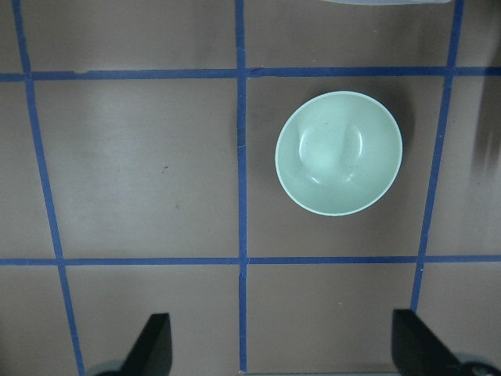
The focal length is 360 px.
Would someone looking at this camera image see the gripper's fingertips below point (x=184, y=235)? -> yes
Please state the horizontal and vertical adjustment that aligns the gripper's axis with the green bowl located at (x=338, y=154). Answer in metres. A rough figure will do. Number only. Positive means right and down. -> [0.09, -0.07]
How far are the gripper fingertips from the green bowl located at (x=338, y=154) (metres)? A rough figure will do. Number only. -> 0.31
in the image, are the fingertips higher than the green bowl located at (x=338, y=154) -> no
